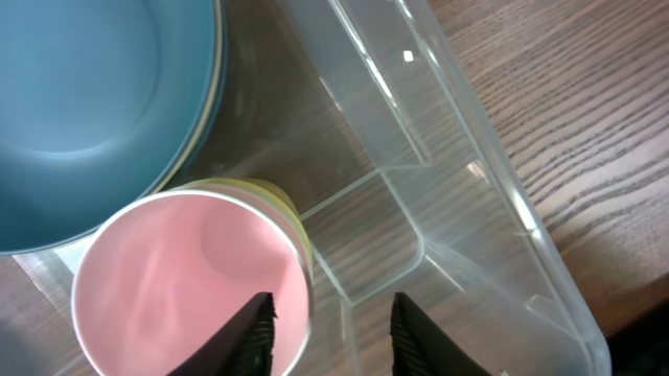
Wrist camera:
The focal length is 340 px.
Tell me whether pixel (130, 352) is closer to the camera than pixel (650, 296). Answer yes or no. Yes.
What depth does the camera see pixel (456, 252) at (inches)? Use a full sentence. Looking through the camera, pixel (456, 252) is about 9.7 inches away.
Range to pixel (382, 191) (inches)? Use a full sentence. Pixel (382, 191) appears at a camera distance of 9.4 inches.
Give me the direct distance from pixel (423, 42) to pixel (650, 296). In inches, please. Use a full sentence. The 3D distance between pixel (423, 42) and pixel (650, 296) comes to 10.3 inches.
